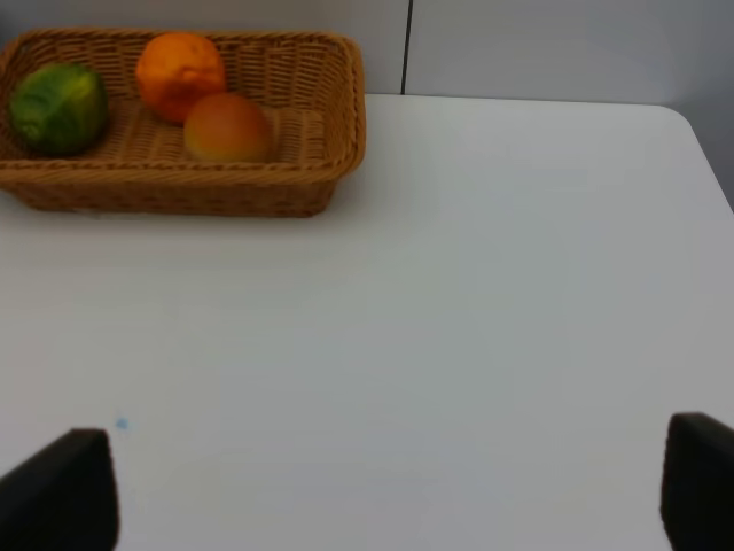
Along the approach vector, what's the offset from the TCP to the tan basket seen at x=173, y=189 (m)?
Around 0.385 meters.
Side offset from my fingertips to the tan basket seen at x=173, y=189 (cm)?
12.9 centimeters left.
